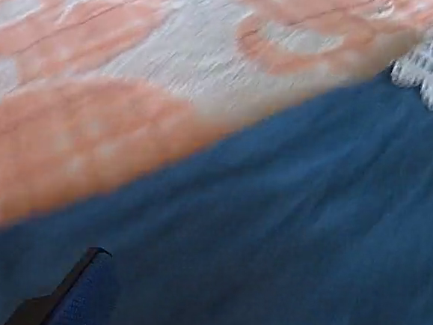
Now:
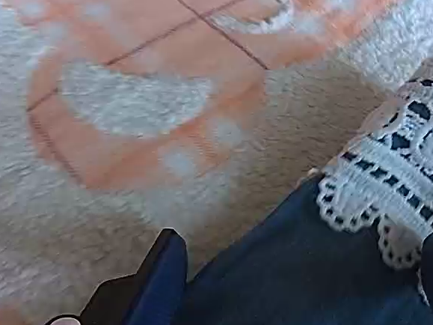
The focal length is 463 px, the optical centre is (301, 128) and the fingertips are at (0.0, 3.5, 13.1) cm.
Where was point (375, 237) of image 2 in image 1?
[419, 90]
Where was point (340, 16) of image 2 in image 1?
[420, 13]
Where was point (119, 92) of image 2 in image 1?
[292, 35]
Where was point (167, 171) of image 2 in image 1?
[316, 69]
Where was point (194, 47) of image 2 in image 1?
[336, 21]
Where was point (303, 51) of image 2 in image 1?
[397, 27]
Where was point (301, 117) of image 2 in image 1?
[391, 50]
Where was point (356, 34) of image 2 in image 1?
[428, 22]
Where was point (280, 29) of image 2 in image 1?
[386, 17]
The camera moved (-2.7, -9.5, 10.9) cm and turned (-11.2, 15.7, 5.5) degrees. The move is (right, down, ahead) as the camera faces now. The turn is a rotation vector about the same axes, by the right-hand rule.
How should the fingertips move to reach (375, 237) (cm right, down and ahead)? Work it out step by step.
Same point in image 1: (419, 90)
Lens distortion: small
Without the rotation = (419, 90) rotated by (11.2, -15.7, -5.5) degrees = (283, -7)
Parallax in y = -7 - 237 = -244 px
Pixels from centre = -7 - 128 = -135 px
Depth = (focal length * move down - pixels from centre * move ahead) / parallax = (463 * (-9.5) - (-135) * 10.9) / (-244) = (-4398.5 - (-1471.5)) / (-244) = -2927 / (-244) = 12.0 cm
Right of the camera = (x - centre x) * depth / focal length = (375 - 301) * 12.0 / 463 = 1.9 cm
Down from the camera = (y - centre y) * depth / focal length = (237 - 128) * 12.0 / 463 = 2.8 cm
Offset = (right, down, depth) - fingertips = (1.9, 2.8, 12.0) - (0.0, 3.5, 13.1) = (1.9, -0.7, -1.1) cm
Between the fingers? yes
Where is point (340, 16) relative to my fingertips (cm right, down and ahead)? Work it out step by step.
Same point in image 1: (420, 13)
Lens distortion: small
Without the rotation = (420, 13) rotated by (11.2, -15.7, -5.5) degrees = (278, -90)
Parallax in y = -90 - 16 = -106 px
Pixels from centre = -90 - 128 = -218 px
Depth = (focal length * move down - pixels from centre * move ahead) / parallax = (463 * (-9.5) - (-218) * 10.9) / (-106) = (-4398.5 - (-2376.2)) / (-106) = -2022.3 / (-106) = 19.1 cm
Right of the camera = (x - centre x) * depth / focal length = (340 - 301) * 19.1 / 463 = 1.6 cm
Down from the camera = (y - centre y) * depth / focal length = (16 - 128) * 19.1 / 463 = -4.6 cm
Offset = (right, down, depth) - fingertips = (1.6, -4.6, 19.1) - (0.0, 3.5, 13.1) = (1.6, -8.1, 6.0) cm
Between the fingers? no
